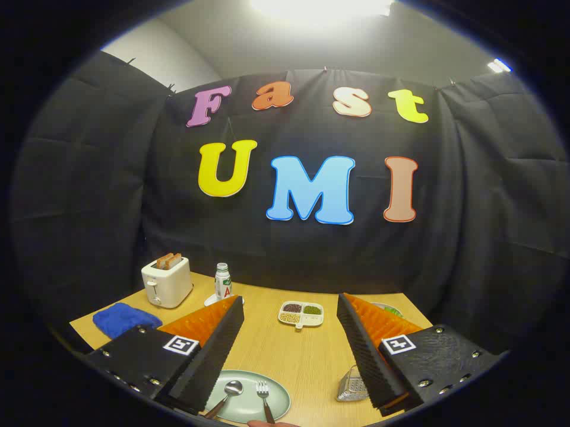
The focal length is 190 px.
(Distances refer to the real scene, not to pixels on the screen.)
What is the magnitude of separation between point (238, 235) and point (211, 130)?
17.40 inches

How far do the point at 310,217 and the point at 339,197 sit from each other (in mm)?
108

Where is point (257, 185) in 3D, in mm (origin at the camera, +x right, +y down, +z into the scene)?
(-83, -99, 586)

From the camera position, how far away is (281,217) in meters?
0.57

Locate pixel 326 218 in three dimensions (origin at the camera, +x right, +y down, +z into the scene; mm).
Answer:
(119, 16, 545)

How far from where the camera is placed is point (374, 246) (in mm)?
522

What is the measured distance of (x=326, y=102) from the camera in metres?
0.53

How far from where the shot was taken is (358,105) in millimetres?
504

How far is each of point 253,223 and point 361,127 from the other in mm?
481

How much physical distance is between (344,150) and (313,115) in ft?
0.54

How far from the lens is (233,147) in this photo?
598mm

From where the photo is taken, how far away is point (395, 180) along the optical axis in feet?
1.63

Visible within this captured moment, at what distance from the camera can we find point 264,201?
22.98 inches

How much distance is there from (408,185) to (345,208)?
215mm

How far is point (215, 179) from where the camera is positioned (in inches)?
24.25

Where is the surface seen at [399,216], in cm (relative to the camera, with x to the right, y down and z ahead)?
(33.4, 0.8, 50.2)

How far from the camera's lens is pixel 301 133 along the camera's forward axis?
1.799 ft

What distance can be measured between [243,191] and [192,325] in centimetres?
54.0
